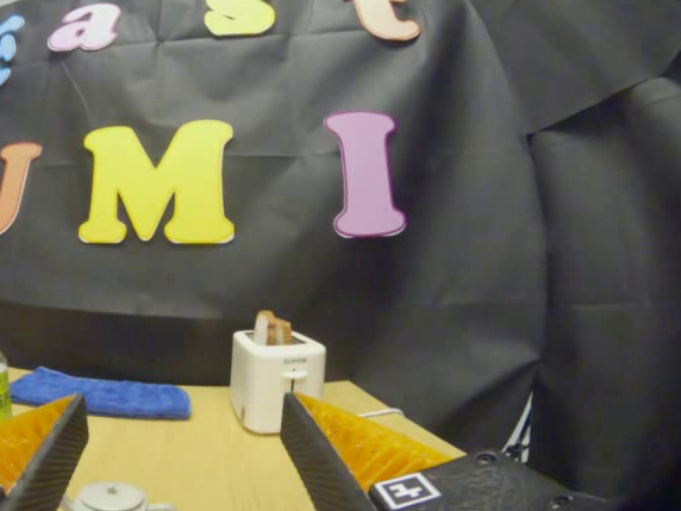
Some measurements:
(1) In terms of distance to the camera, which is greater: the surface at 399,423 or the surface at 264,249?
Solution: Of the surface at 399,423 and the surface at 264,249, the one farther from the camera is the surface at 264,249.
(2) In terms of distance to the camera, which is greater: the surface at 113,421 or the surface at 85,137?
Solution: Of the surface at 113,421 and the surface at 85,137, the one farther from the camera is the surface at 85,137.
(3) Camera-to-surface at 80,56 range in cm? A rough figure will do.
Solution: The depth of the surface at 80,56 is 73 centimeters.
(4) How far away from the viewer does the surface at 216,73 sit in cm? A rough figure will do.
Solution: As far as I can tell, the surface at 216,73 is 82 centimeters from the camera.
(5) Please tell me the depth of the surface at 356,141 as seen from the camera. Give it in cm. A rough figure will do.
Solution: Along the camera's viewing axis, the surface at 356,141 is 81 centimeters out.
(6) Distance from the surface at 216,73 to the surface at 113,421 in cm? A rough figure will do.
Solution: The real-world distance between the surface at 113,421 and the surface at 216,73 is approximately 91 centimeters.
(7) Please give distance of the surface at 85,137 from the surface at 356,141. Give it in cm. A rough figure will do.
Solution: Straight-line distance, the surface at 85,137 to the surface at 356,141: 65 centimeters.
